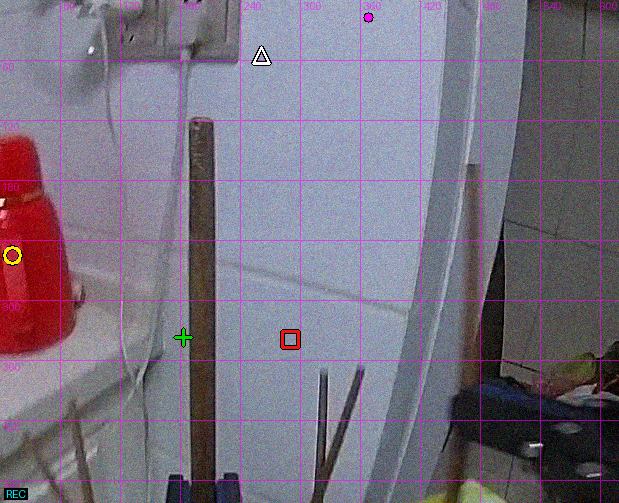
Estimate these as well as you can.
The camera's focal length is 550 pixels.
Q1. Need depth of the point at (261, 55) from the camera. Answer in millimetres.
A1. 505 millimeters

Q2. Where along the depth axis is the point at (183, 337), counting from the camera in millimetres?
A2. 641 millimeters

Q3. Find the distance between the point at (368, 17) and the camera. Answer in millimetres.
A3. 455 millimeters

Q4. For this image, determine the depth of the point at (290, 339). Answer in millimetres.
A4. 576 millimeters

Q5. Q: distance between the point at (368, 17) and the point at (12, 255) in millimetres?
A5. 406 millimeters

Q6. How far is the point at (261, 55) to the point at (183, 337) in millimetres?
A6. 343 millimeters

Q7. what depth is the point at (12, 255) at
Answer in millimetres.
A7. 485 millimeters

